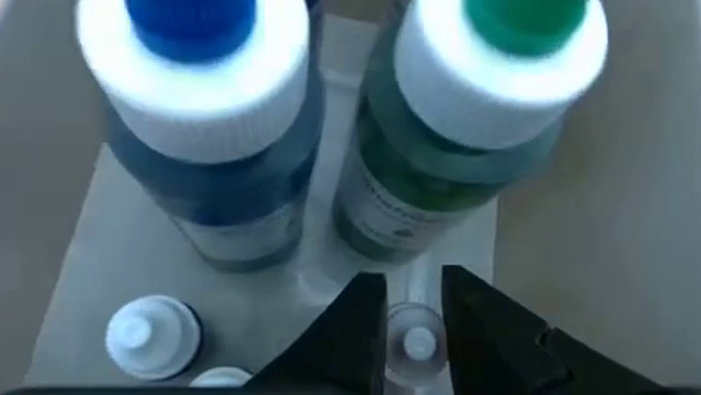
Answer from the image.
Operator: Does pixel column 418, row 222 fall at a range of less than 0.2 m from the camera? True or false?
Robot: true
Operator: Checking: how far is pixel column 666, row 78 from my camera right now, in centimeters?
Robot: 9.7 cm
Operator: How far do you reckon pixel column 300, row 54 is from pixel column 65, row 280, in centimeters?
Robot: 11.1 cm
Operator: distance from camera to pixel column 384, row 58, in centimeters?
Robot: 8.1 cm
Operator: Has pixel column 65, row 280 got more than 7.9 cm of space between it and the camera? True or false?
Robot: true
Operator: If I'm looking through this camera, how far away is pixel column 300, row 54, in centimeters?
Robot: 6.2 cm
